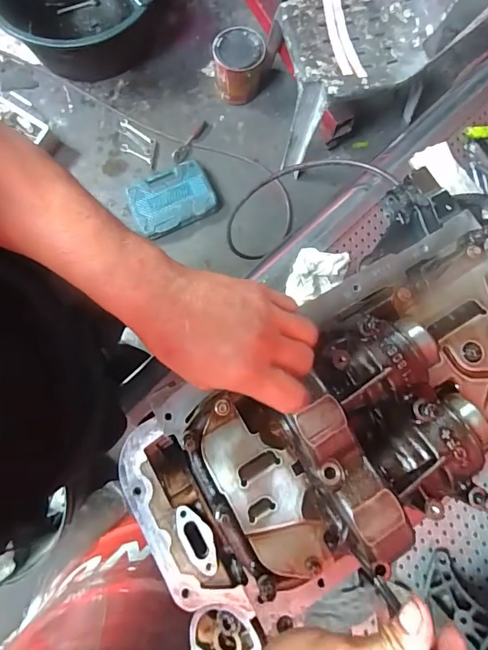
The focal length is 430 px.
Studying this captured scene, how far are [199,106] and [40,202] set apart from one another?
1397mm

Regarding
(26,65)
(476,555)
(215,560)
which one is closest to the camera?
(215,560)

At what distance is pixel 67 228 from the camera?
10.87 inches

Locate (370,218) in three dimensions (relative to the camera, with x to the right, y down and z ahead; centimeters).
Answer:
(22.7, -19.8, 76.4)

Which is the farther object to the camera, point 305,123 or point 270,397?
point 305,123

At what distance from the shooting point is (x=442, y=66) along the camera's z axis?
1.459 meters

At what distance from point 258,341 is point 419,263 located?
0.914ft

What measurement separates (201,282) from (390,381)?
0.184m

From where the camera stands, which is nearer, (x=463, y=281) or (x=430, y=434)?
(x=430, y=434)

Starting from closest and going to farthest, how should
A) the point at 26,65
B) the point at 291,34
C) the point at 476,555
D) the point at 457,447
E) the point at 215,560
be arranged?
1. the point at 457,447
2. the point at 215,560
3. the point at 476,555
4. the point at 291,34
5. the point at 26,65

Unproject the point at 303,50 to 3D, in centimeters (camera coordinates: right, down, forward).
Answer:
(16.2, -74.4, 104.3)

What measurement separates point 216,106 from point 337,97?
1.933 feet

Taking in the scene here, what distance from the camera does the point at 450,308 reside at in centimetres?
44.0

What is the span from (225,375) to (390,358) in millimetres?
163

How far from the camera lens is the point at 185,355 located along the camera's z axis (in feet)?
0.950

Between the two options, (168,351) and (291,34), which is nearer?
(168,351)

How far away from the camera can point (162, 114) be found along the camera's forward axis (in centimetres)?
145.6

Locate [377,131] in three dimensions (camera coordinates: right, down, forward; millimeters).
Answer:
(466, -684, 1423)

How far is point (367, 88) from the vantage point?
1.014 metres

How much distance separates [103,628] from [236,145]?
4.354 feet

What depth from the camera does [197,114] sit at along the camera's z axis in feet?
4.816

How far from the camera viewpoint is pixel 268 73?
145.8 cm

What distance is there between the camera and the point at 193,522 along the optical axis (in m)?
0.444
